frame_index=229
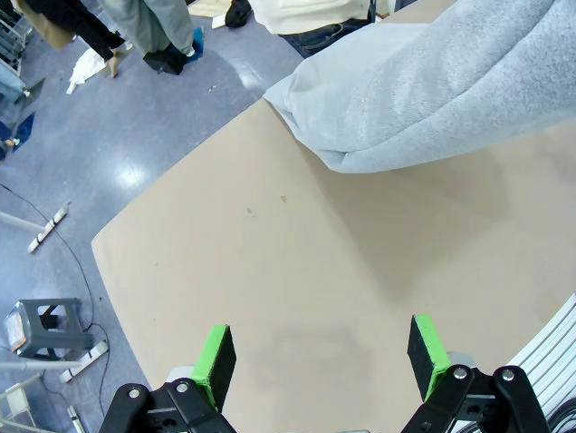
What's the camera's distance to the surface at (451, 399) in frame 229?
2.9 inches
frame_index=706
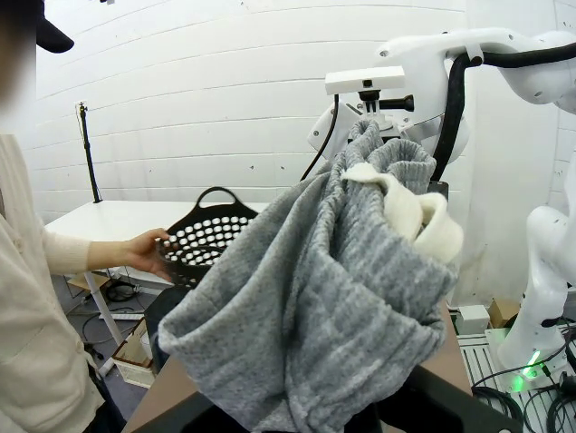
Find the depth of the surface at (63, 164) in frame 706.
80.6 inches
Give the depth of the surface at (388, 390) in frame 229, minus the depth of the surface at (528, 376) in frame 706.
-6.7 inches
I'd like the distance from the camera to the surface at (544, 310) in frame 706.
21.1 inches
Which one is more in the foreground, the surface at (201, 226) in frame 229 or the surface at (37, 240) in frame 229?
the surface at (201, 226) in frame 229
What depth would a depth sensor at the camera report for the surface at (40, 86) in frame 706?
72.8 inches
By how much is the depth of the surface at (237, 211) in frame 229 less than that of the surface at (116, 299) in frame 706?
55.3 inches
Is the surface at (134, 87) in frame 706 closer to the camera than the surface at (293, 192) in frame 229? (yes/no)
no
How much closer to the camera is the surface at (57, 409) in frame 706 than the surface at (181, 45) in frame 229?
56.5 inches
